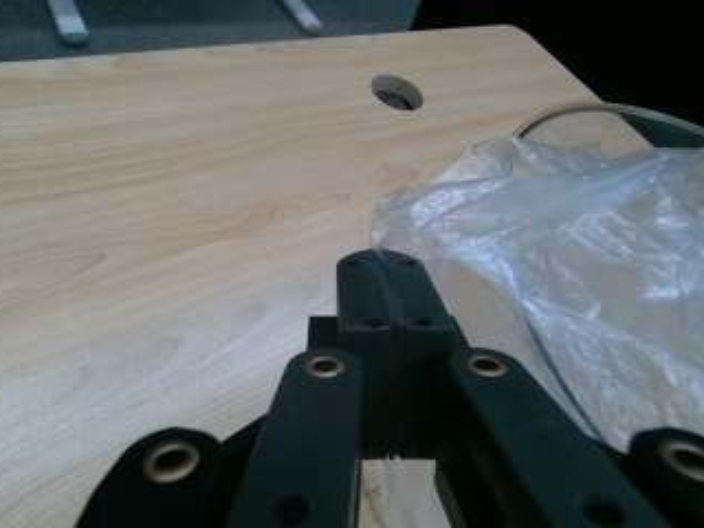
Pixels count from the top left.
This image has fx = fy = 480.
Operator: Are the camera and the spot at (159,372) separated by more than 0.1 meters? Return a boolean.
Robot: True
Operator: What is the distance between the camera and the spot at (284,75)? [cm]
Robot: 39.5 centimeters
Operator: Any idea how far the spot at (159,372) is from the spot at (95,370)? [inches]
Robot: 1.1 inches
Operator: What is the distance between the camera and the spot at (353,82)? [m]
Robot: 0.418 meters
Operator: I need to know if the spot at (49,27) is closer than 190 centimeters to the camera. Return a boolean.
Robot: True
